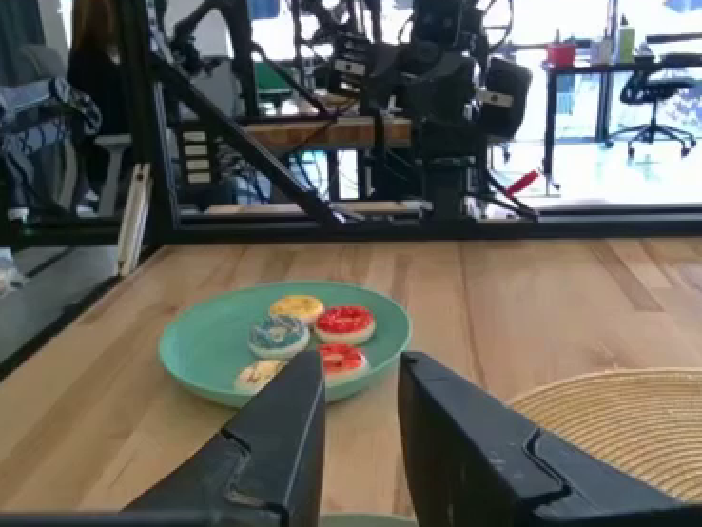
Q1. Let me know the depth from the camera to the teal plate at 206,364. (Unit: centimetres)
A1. 48.4 cm

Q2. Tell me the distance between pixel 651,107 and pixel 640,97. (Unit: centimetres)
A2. 10.7 cm

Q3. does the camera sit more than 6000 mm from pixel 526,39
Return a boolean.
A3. false

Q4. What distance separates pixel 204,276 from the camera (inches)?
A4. 26.8 in

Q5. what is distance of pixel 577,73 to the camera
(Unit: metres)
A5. 3.932 m

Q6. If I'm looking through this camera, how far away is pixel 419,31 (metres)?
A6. 0.609 m

